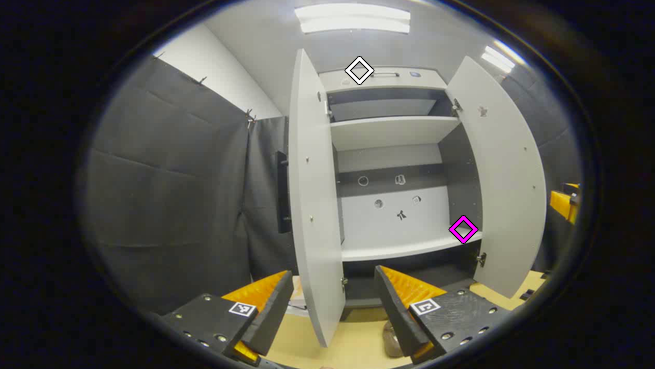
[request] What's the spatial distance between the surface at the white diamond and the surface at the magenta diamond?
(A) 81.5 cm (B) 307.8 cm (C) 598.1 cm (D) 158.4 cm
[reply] A
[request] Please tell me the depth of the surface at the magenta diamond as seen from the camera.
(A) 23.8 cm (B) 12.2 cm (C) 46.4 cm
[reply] C
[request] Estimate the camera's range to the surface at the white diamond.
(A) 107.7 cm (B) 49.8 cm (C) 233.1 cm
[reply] B
